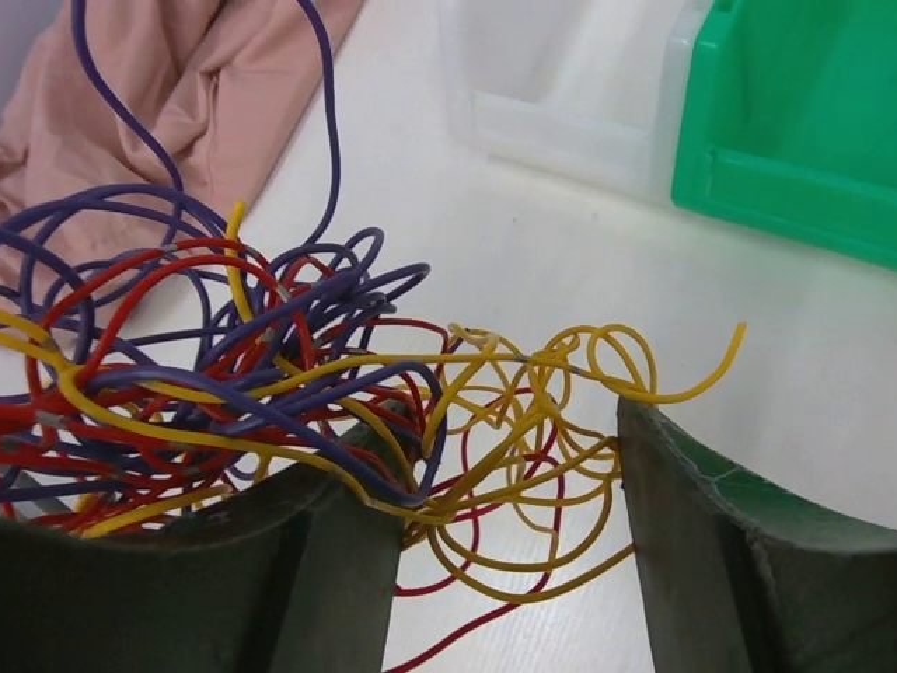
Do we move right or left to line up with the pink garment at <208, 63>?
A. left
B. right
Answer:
A
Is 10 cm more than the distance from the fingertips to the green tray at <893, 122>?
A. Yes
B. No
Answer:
B
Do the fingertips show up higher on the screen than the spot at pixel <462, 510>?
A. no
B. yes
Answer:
B
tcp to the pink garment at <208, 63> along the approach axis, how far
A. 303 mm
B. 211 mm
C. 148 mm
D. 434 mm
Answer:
A
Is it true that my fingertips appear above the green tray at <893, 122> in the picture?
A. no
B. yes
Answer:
A
